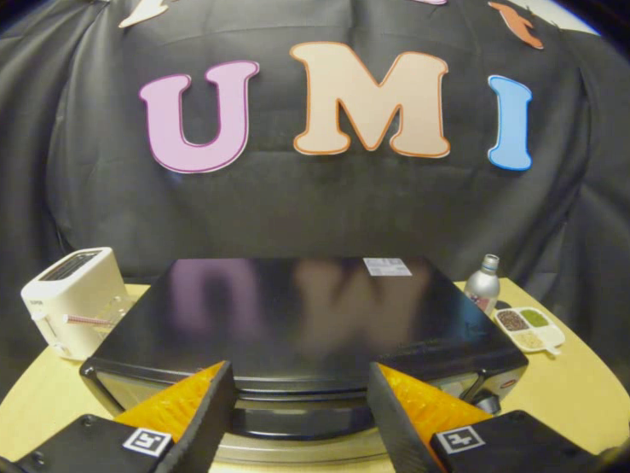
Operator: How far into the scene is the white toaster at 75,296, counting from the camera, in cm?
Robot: ~31.3 cm
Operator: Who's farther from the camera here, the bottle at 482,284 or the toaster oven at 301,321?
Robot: The bottle
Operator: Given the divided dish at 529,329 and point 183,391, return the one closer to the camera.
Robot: Point 183,391
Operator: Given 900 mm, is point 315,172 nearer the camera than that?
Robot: Yes
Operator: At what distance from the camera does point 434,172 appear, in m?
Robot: ~0.603 m
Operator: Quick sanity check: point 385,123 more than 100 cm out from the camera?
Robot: No
